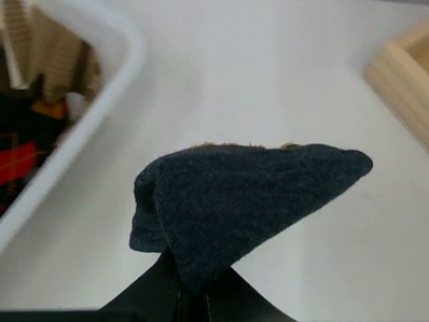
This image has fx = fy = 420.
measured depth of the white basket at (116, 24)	13.1 inches
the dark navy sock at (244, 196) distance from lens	4.0 inches
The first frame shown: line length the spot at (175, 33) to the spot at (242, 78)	3.5 inches
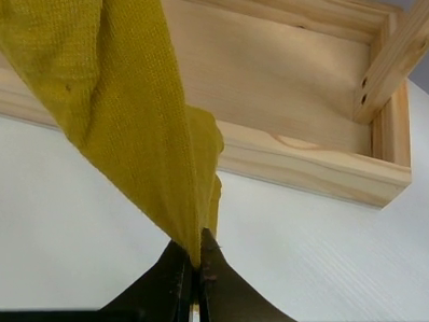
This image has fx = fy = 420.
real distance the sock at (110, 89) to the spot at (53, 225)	11.5 inches
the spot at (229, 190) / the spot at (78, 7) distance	12.6 inches
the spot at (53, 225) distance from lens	13.6 inches
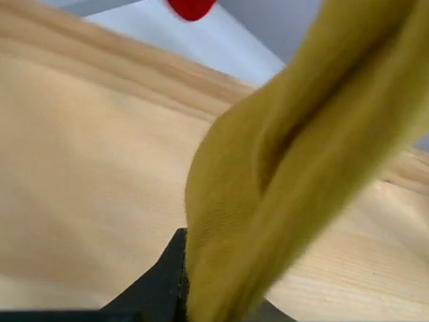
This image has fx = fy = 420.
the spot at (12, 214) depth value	10.2 inches
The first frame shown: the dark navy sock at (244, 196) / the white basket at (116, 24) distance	10.8 inches
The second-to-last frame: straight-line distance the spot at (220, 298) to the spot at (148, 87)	1.8 inches
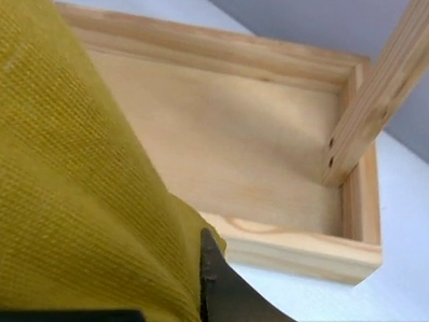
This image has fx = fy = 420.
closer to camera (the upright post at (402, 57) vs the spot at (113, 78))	The upright post at (402, 57)
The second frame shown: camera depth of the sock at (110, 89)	3.4 inches
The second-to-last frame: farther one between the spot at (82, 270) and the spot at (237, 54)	The spot at (237, 54)
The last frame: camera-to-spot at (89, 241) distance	2.6 inches
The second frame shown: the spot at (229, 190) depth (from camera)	15.4 inches
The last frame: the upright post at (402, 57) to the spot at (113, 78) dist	11.6 inches
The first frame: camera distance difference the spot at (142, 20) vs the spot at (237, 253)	14.5 inches
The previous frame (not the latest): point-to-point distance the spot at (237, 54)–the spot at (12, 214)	13.3 inches
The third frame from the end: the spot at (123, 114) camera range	3.5 inches
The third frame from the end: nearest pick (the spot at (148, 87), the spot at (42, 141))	The spot at (148, 87)
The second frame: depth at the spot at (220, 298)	3.3 inches
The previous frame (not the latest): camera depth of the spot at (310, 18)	22.2 inches
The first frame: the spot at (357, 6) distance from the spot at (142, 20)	9.7 inches
